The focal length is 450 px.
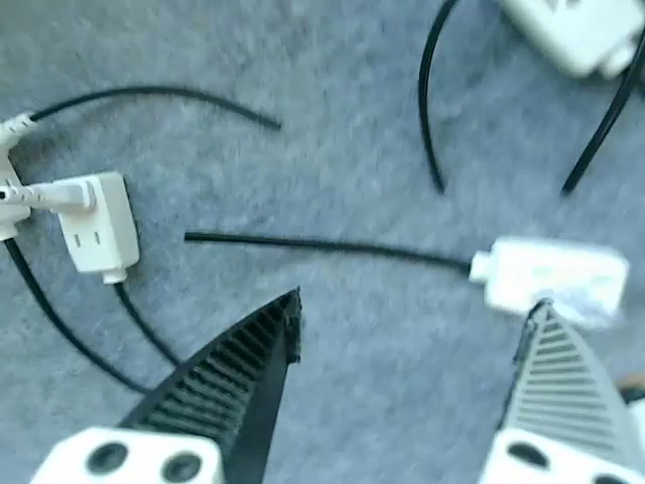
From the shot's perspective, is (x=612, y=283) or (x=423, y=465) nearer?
(x=612, y=283)

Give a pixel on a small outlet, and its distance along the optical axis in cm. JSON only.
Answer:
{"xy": [99, 224], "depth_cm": 21.8}

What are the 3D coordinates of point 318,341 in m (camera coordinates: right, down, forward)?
(-0.001, 0.050, 0.234)

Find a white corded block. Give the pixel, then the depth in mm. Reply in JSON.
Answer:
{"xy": [549, 274], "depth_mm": 183}

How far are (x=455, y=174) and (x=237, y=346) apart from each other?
0.13 m

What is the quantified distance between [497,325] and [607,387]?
0.12 m

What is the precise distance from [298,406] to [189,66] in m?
0.18

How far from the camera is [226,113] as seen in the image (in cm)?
21.3

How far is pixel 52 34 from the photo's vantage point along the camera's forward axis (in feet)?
0.73

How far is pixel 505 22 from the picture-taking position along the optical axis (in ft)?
0.59

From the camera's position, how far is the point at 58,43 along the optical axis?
0.730ft

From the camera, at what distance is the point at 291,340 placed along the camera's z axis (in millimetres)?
122

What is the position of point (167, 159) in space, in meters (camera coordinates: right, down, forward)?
(-0.076, -0.041, 0.225)

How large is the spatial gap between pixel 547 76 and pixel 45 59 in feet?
0.76

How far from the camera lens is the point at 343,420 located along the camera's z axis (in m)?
0.24

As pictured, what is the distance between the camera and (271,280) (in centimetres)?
23.0

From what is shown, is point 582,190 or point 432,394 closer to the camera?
point 582,190

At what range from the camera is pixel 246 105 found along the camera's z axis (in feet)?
0.69

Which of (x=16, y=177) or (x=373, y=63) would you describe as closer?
(x=373, y=63)
